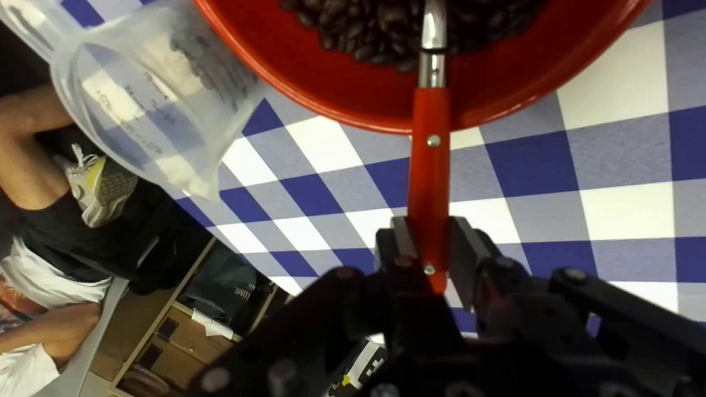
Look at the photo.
Could you check if the point at 551,304 is closer to the camera than 6.1 centimetres? True or false?
Answer:
false
Find the depth of the point at 152,286.
Answer:
167.8 centimetres
Give the depth of the point at 219,345 relative to the camera.
Answer:
160.7 centimetres
Depth-wise, which is further back, the point at 31,102 or the point at 511,324?
Answer:
the point at 31,102
